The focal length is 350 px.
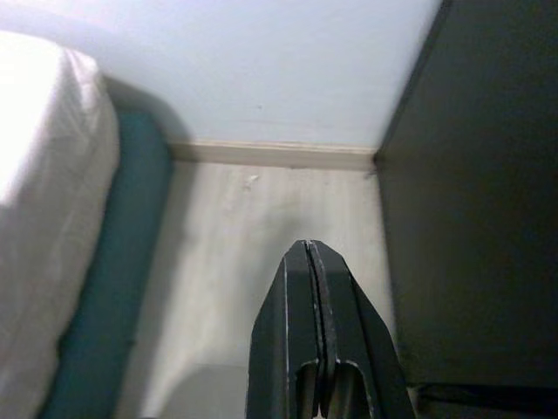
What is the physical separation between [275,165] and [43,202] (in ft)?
1.704

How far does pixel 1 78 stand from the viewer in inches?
18.36

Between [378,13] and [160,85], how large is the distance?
1.325 ft

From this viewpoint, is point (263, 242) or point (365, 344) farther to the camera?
point (263, 242)

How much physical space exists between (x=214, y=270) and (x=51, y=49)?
47.2 centimetres

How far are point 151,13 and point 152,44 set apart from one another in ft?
0.190

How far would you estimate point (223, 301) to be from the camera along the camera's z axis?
0.710 meters

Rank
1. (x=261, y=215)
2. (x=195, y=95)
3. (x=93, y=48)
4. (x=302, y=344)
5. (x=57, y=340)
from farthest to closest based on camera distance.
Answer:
(x=261, y=215) > (x=195, y=95) > (x=93, y=48) > (x=57, y=340) > (x=302, y=344)

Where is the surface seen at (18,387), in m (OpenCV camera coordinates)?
(-0.290, 0.204, 0.392)

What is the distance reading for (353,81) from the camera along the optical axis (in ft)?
2.061

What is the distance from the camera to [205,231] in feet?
2.580

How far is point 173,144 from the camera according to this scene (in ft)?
2.673

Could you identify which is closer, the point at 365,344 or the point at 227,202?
the point at 365,344

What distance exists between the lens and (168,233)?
0.786 metres

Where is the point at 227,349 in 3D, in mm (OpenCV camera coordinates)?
(-99, 274, 662)

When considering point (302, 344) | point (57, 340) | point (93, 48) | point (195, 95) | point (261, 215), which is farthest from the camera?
point (261, 215)

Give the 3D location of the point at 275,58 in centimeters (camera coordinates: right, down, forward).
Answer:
(-0.6, -24.3, 59.5)

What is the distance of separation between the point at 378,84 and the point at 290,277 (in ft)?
2.022

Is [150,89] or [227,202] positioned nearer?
[150,89]

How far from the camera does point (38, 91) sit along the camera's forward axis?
18.21 inches

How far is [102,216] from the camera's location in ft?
1.806

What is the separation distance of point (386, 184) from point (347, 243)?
151 mm

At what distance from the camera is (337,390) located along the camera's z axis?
0.226 feet
